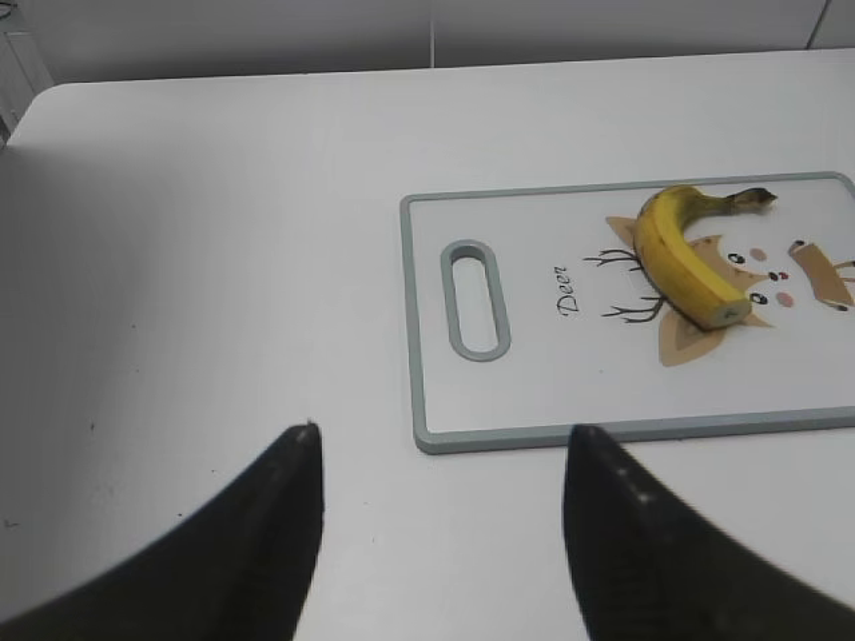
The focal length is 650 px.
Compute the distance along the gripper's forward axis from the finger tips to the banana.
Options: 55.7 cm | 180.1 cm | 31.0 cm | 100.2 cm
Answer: 31.0 cm
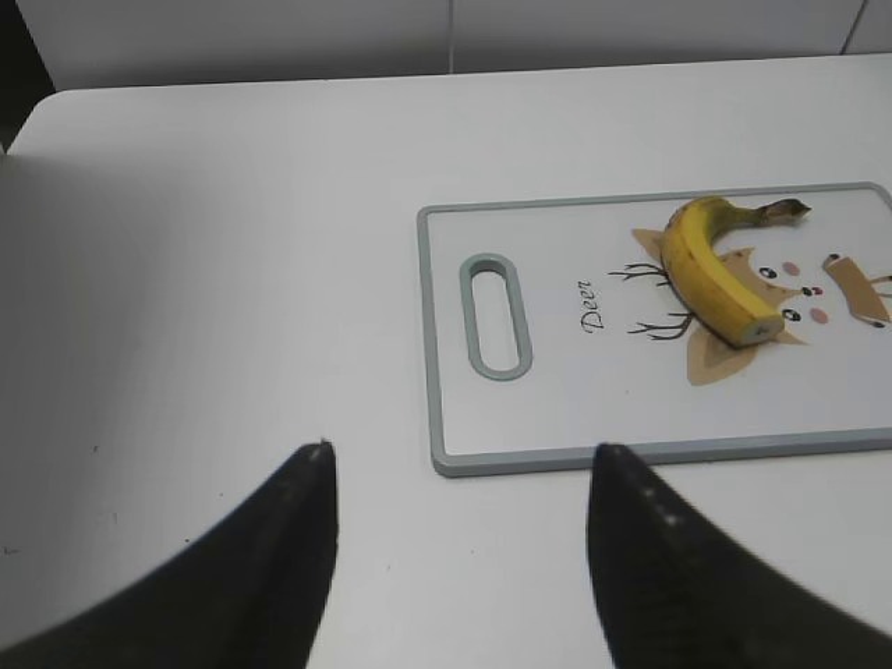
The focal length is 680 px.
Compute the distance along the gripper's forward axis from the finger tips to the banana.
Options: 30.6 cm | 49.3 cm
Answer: 30.6 cm
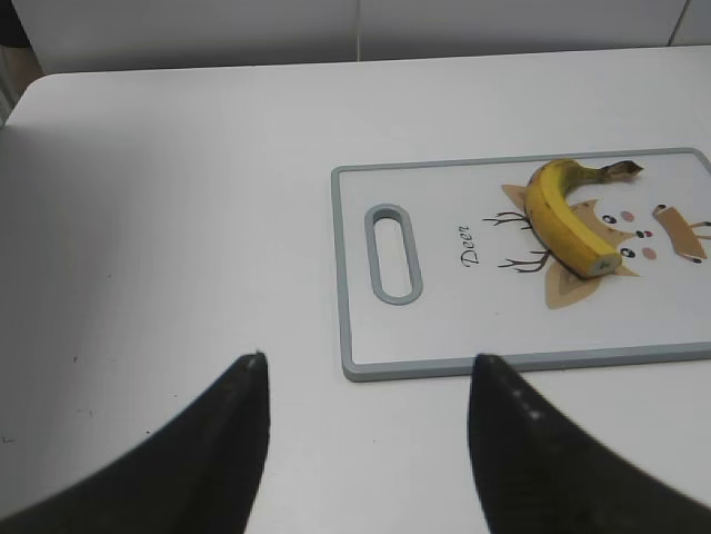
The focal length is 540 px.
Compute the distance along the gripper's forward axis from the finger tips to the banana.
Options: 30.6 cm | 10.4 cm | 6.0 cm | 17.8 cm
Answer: 30.6 cm
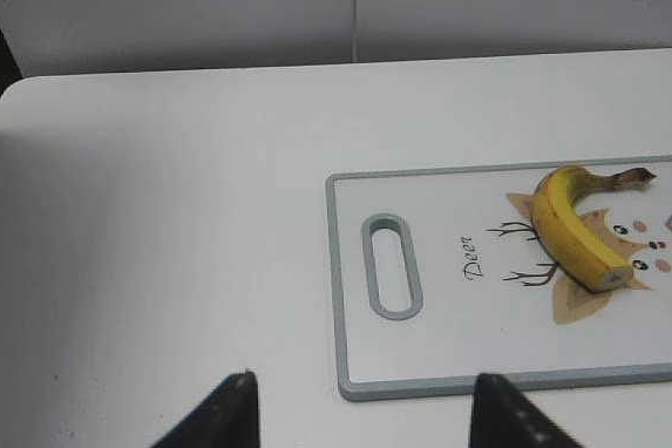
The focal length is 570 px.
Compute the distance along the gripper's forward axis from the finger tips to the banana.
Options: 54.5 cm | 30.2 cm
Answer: 30.2 cm
